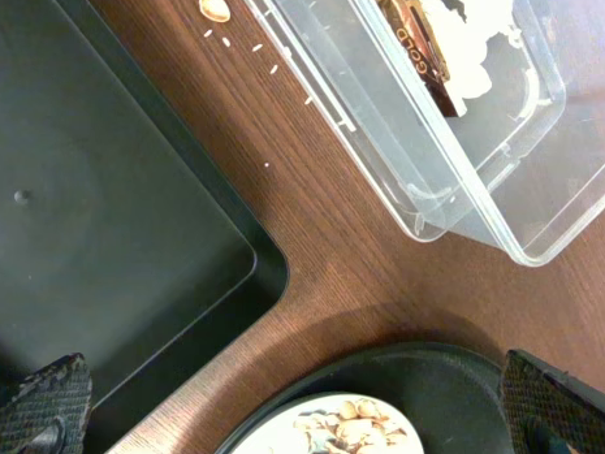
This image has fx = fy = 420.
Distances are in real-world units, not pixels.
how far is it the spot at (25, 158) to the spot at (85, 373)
7.4 inches.
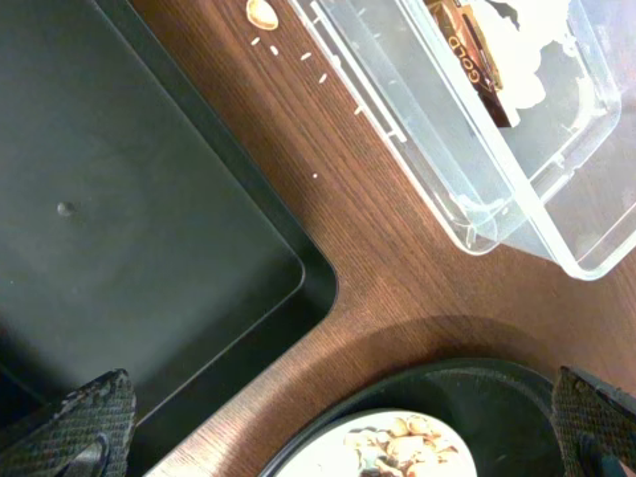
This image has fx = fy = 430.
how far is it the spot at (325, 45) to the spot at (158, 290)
7.2 inches.
